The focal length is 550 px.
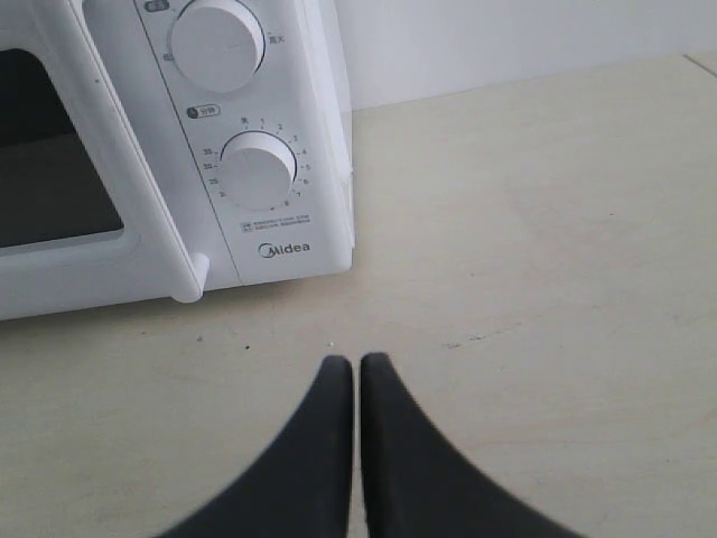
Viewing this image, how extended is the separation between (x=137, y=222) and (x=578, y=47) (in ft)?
1.712

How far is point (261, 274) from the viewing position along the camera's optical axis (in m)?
0.396

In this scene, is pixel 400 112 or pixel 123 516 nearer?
pixel 123 516

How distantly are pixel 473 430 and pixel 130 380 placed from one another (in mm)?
229

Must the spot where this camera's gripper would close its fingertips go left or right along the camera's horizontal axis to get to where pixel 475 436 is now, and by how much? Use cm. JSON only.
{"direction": "right", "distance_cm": 6.4}

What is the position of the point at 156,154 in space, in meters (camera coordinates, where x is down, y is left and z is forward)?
(-0.056, 0.121, 0.335)

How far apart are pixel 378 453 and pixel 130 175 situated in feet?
0.916

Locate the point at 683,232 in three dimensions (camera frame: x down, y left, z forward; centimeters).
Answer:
(-1.0, -23.4, 39.8)

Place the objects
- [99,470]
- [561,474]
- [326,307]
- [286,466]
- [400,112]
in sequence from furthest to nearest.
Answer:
[400,112], [326,307], [99,470], [561,474], [286,466]

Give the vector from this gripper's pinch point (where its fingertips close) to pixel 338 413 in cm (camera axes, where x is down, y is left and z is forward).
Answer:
(-0.5, 0.2, -3.0)

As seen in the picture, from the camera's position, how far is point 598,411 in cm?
29.6

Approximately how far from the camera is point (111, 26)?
0.946 ft

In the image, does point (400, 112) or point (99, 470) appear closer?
point (99, 470)

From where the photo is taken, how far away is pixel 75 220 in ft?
1.208

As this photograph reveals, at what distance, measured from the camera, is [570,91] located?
24.24 inches

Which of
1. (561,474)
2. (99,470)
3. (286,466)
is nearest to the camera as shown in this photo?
(286,466)

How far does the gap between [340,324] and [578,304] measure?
0.158 m

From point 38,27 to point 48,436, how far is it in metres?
0.242

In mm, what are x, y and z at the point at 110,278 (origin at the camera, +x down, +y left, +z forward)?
(22, 169, 380)

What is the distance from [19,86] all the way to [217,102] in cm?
10.9

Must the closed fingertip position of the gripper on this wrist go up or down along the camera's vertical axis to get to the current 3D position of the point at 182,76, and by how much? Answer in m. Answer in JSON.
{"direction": "up", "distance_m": 0.124}

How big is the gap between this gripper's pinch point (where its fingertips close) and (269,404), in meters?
0.234

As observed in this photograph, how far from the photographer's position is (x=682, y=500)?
25.2 centimetres

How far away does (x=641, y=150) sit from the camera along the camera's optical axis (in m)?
0.495

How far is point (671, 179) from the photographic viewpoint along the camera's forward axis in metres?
0.452

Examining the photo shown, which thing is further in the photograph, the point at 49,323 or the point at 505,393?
the point at 49,323

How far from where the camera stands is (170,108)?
316 millimetres
